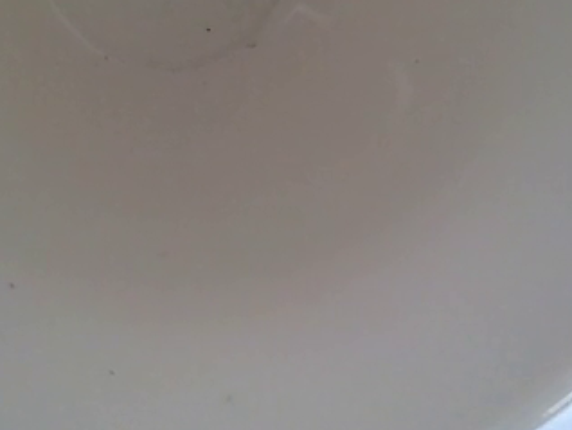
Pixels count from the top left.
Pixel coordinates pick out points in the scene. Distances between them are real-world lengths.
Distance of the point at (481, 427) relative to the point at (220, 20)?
10.7 centimeters

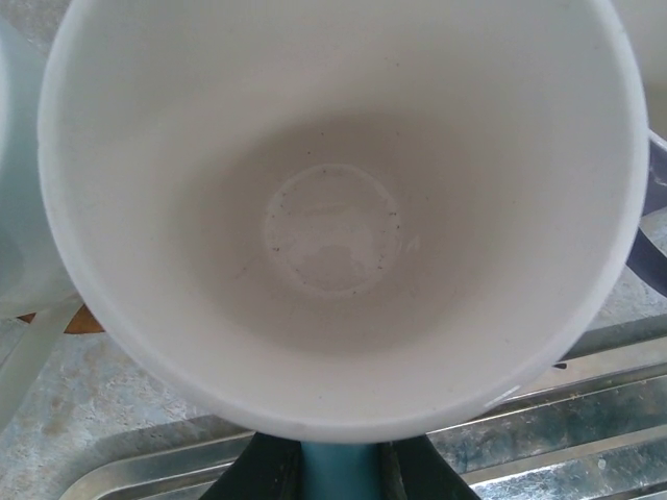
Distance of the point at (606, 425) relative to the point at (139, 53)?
22.6 centimeters

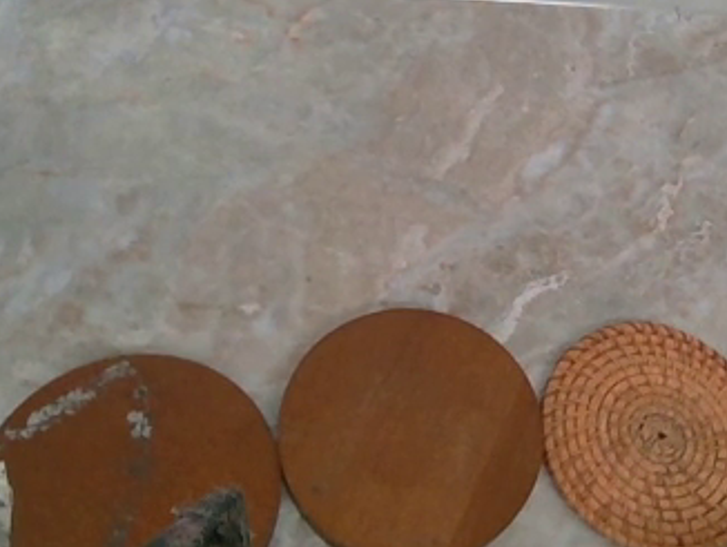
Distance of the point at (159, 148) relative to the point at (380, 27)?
14.4 centimeters

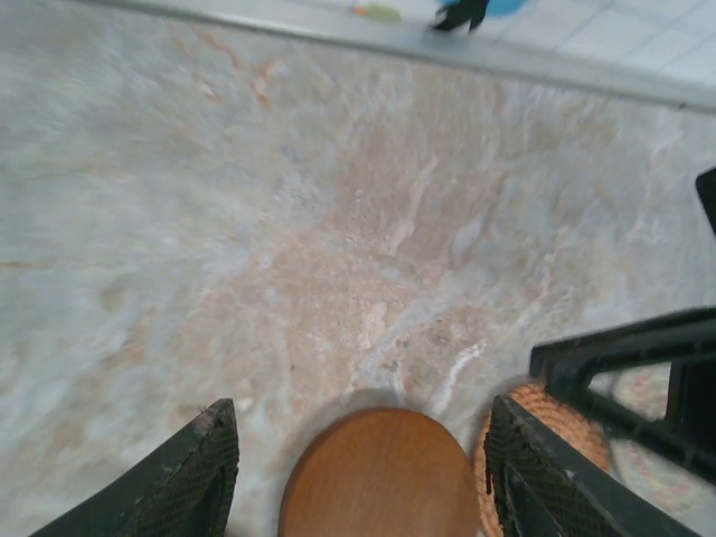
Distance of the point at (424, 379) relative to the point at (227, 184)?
15.5 centimeters

